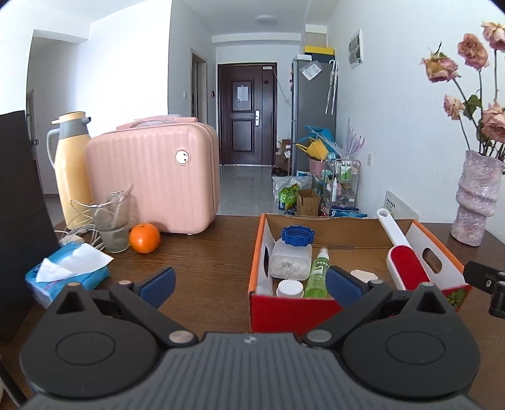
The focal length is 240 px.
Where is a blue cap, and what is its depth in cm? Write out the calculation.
Location: (297, 235)
Opposite edges: (281, 236), (314, 236)
Span in pixels = 314 - 281 = 33 px
Actual span ≈ 5.3 cm
Distance from the camera = focal length · actual span / span in pixels = 240 · 5.3 / 33 = 38.5 cm
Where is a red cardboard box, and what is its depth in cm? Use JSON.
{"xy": [356, 244], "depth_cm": 45.4}
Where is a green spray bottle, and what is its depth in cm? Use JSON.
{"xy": [316, 285], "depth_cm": 31.4}
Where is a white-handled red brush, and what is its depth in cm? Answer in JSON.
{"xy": [407, 272], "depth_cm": 30.0}
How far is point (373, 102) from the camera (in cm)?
154.5
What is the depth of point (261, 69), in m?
4.063
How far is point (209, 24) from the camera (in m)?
3.062
